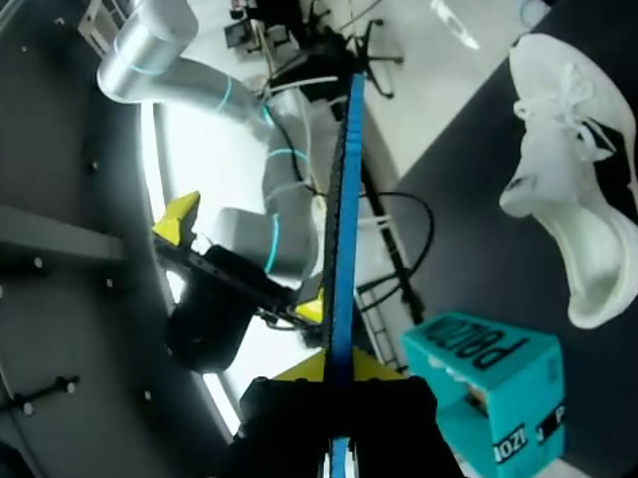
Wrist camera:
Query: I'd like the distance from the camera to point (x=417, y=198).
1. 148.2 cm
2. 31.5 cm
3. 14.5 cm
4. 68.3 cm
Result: 4
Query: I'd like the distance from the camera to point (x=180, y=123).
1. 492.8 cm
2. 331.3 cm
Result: 2
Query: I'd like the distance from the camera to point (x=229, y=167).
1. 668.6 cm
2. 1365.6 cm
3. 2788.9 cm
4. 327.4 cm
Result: 4
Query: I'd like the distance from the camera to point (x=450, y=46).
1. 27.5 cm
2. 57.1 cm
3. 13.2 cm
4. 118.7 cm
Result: 4
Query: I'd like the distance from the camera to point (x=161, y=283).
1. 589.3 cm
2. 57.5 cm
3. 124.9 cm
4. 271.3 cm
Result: 4
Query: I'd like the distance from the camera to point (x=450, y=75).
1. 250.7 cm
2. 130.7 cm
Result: 2
